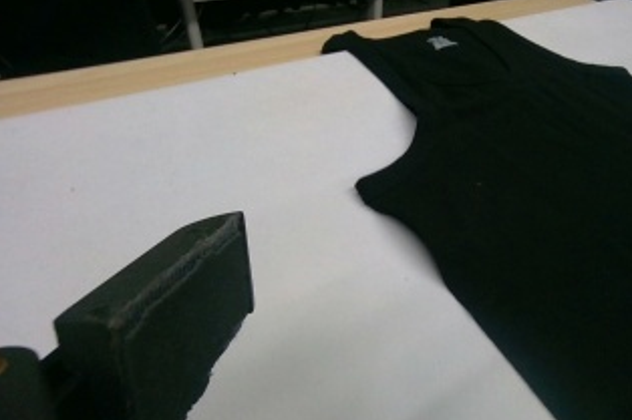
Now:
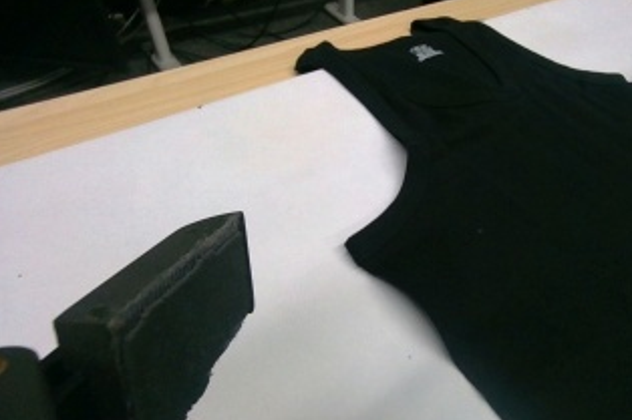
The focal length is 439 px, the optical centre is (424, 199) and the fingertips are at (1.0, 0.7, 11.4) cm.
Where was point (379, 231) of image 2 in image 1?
[387, 178]
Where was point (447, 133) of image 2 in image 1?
[455, 106]
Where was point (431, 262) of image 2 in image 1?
[432, 204]
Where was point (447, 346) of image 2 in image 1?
[442, 273]
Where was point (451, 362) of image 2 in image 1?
[444, 286]
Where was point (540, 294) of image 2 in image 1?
[532, 239]
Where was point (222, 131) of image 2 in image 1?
[253, 94]
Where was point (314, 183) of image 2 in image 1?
[332, 138]
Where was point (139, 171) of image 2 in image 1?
[178, 120]
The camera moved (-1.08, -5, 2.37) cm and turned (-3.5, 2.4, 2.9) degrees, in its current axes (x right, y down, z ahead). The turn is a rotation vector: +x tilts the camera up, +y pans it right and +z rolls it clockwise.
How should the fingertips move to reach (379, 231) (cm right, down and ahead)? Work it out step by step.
Same point in image 1: (387, 178)
Lens distortion: small
Without the rotation = (387, 178) rotated by (3.5, -2.4, -2.9) degrees = (366, 153)
Disparity in y = 153 − 231 = -78 px
Pixels from centre = 153 − 199 = -46 px
Depth = (focal length × move down − pixels from centre × move ahead) ÷ disparity = (439 × (-5) − (-46) × 2.37) ÷ (-78) = (-2195 − (-109.02)) ÷ (-78) = -2085.98 ÷ (-78) = 26.7 cm
Right of the camera = (x − centre x) × depth ÷ focal length = (379 − 424) × 26.7 ÷ 439 = -2.7 cm
Down from the camera = (y − centre y) × depth ÷ focal length = (231 − 199) × 26.7 ÷ 439 = 1.9 cm
Offset = (right, down, depth) − fingertips = (-2.7, 1.9, 26.7) − (1.0, 0.7, 11.4) = (-3.7, 1.2, 15.3) cm
Between the fingers? no
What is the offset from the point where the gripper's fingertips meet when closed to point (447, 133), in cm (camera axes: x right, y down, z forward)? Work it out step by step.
Same point in image 1: (455, 106)
Lens distortion: small
Without the rotation = (455, 106) rotated by (3.5, -2.4, -2.9) degrees = (431, 77)
Disparity in y = 77 − 133 = -56 px
Pixels from centre = 77 − 199 = -122 px
Depth = (focal length × move down − pixels from centre × move ahead) ÷ disparity = (439 × (-5) − (-122) × 2.37) ÷ (-56) = (-2195 − (-289.14)) ÷ (-56) = -1905.86 ÷ (-56) = 34.0 cm
Right of the camera = (x − centre x) × depth ÷ focal length = (447 − 424) × 34.0 ÷ 439 = 1.8 cm
Down from the camera = (y − centre y) × depth ÷ focal length = (133 − 199) × 34.0 ÷ 439 = -5.1 cm
Offset = (right, down, depth) − fingertips = (1.8, -5.1, 34.0) − (1.0, 0.7, 11.4) = (0.8, -5.8, 22.6) cm
Between the fingers? no
